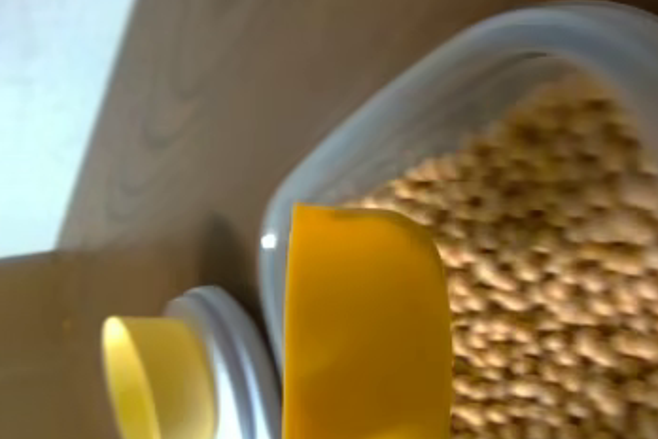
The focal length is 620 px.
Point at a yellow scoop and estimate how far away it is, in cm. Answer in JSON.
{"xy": [369, 311], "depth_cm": 10.9}
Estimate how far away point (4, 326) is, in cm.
114.6
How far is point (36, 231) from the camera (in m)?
1.070
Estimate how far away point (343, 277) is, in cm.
11.1
